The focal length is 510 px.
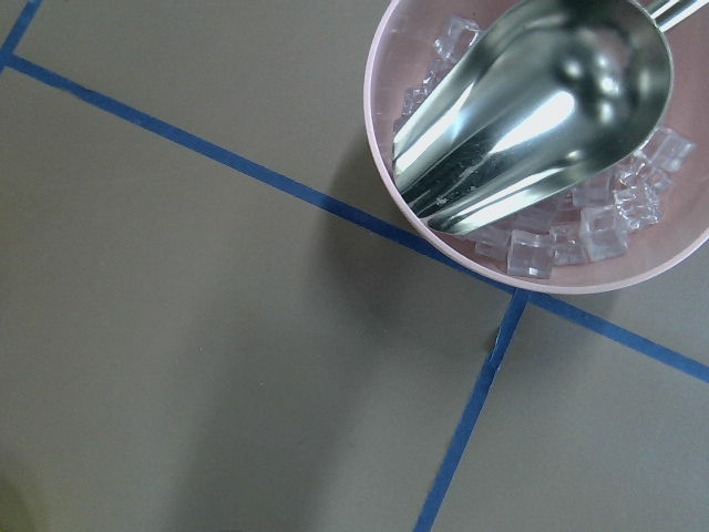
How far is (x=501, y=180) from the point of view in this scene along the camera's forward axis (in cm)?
28.3

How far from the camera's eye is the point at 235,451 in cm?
33.2

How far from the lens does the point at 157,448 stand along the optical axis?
0.33 m

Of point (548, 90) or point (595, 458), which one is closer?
point (548, 90)

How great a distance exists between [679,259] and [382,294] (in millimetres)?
170

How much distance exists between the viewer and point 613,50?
0.869 ft

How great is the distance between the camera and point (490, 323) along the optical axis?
340 millimetres

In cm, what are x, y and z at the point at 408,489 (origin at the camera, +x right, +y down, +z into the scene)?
(3.4, 14.4, 32.9)

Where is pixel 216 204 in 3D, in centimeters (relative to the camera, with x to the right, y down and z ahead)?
(-9.5, -4.1, 35.0)

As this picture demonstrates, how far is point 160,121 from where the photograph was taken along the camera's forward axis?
1.171 ft

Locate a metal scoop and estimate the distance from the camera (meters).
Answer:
(531, 112), 0.278 meters

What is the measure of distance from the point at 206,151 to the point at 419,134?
6.09 inches

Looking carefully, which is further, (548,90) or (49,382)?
(49,382)

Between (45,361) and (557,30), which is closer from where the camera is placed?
(557,30)

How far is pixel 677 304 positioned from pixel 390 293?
0.629ft

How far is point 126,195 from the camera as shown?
0.35 metres

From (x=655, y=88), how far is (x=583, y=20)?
51 mm

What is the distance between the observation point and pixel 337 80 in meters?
0.36
